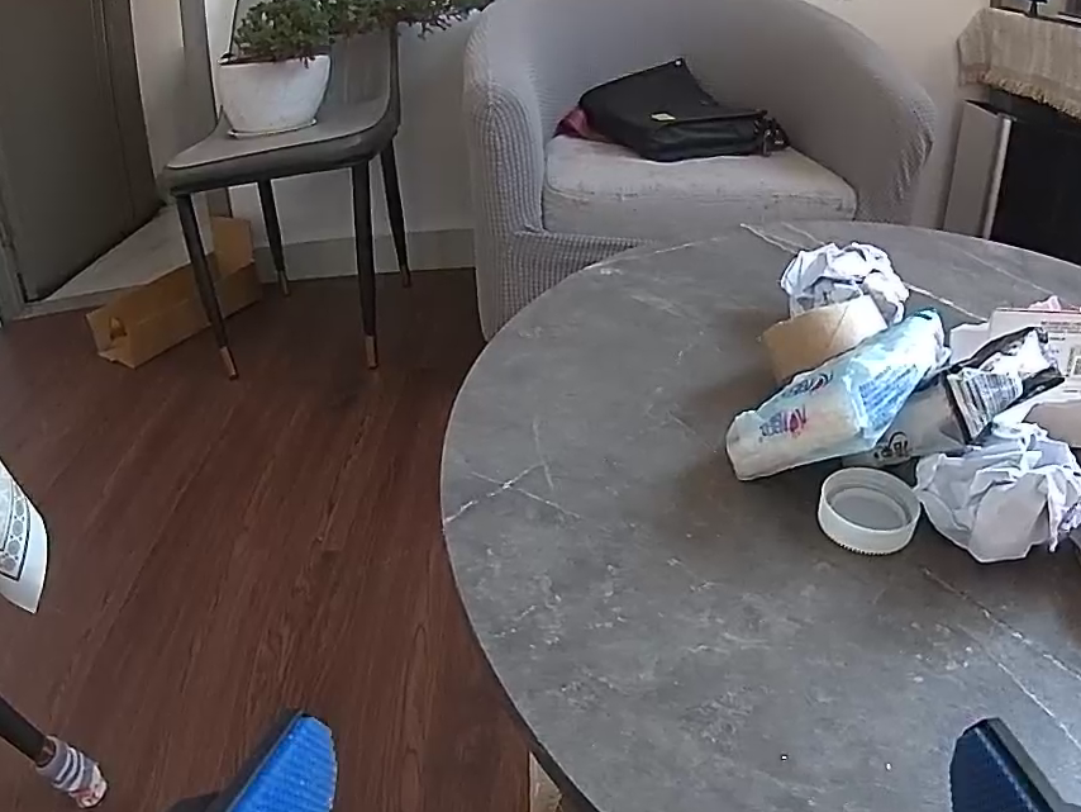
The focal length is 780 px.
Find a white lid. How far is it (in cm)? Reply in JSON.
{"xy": [868, 512], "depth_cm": 23.4}
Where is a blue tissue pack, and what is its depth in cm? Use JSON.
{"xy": [834, 411], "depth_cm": 21.1}
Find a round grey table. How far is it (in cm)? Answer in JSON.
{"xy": [708, 677], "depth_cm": 18.6}
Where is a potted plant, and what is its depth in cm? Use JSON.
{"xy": [284, 81], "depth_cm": 111.8}
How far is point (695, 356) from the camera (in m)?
0.32
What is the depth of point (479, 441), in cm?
26.3
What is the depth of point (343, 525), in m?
1.02
